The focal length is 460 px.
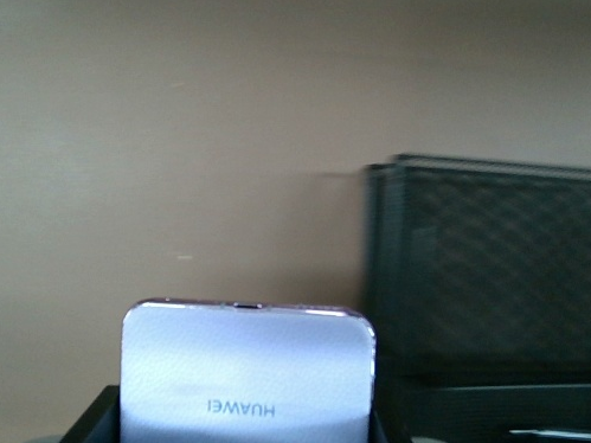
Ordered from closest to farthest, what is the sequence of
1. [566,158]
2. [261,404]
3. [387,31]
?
[261,404] → [387,31] → [566,158]

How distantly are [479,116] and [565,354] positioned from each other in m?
0.234

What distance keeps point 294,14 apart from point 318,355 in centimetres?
33.3

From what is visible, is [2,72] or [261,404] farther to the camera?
[2,72]

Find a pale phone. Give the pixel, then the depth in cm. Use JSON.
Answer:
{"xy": [248, 406], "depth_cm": 13.1}

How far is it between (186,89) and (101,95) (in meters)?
0.068

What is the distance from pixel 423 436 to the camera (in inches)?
10.87

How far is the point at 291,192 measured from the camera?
387mm

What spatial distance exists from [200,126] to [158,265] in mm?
120

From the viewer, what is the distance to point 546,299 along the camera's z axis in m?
0.422

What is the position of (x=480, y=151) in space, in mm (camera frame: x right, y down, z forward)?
(164, -62, 413)

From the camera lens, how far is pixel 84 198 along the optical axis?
0.361 m

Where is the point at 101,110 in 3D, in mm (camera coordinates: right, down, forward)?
(-156, -89, 363)

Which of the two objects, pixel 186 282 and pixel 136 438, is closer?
pixel 136 438

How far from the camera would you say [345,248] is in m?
0.394

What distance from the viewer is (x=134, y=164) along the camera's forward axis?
0.367 m

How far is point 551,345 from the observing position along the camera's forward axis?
16.65 inches

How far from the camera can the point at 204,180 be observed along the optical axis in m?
0.376
